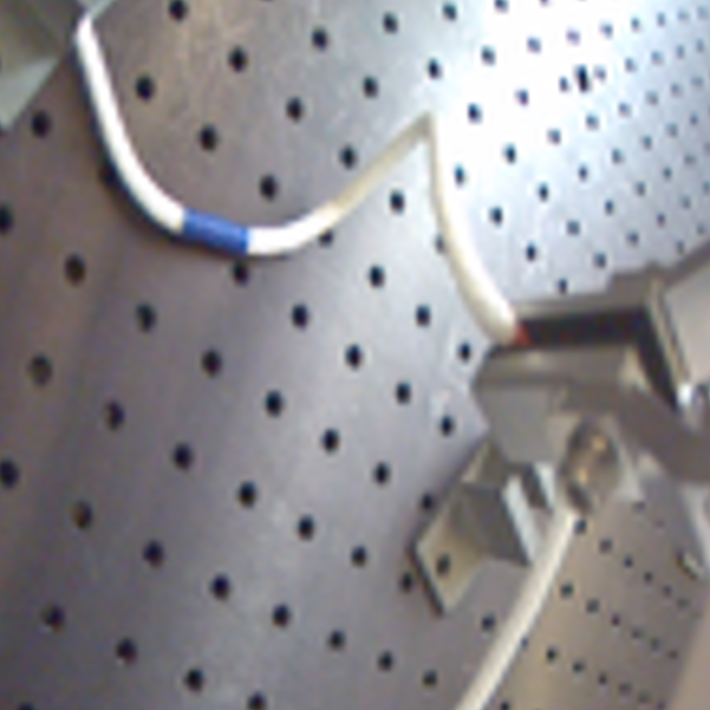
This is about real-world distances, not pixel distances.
Please compute the straight-line distance between point (485, 218) and point (87, 140). Tell me briefly. -> Just about 167 millimetres.
distance from camera to point (29, 289)? Tell me briefly. -> 187 millimetres from the camera.
Pick the nearer of point (622, 517) and point (87, 687). Tell me briefly. -> Should be point (87, 687).
Taking depth into account, what's the distance between point (87, 687) and point (29, 289)? Answer in a sentence. -> My estimate is 93 millimetres.
Point (485, 218) further away than point (211, 511)? -> Yes
Range to point (87, 140)? Tell me briefly. -> 197 millimetres or so.
Camera-to-point (322, 680) range? Tell me briefly. -> Maybe 240 millimetres.
